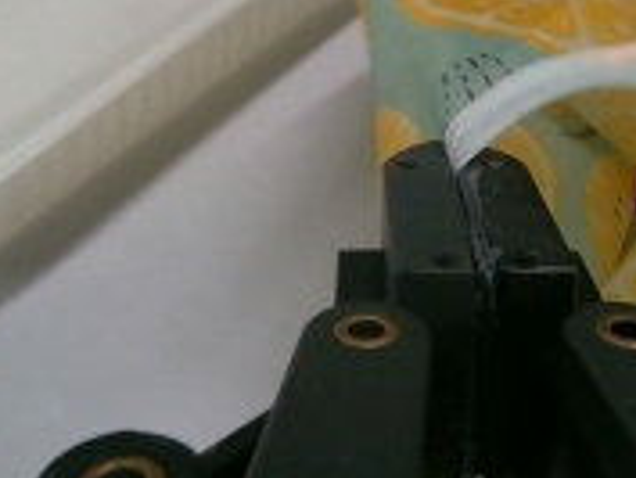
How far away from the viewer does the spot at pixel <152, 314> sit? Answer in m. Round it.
0.20 meters
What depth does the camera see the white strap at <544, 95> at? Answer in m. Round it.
0.13 meters
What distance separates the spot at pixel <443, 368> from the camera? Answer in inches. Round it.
3 inches
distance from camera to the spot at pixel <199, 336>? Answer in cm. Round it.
20 centimeters
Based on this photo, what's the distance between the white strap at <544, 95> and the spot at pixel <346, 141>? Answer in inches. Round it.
4 inches
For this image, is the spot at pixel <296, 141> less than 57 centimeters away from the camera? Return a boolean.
True
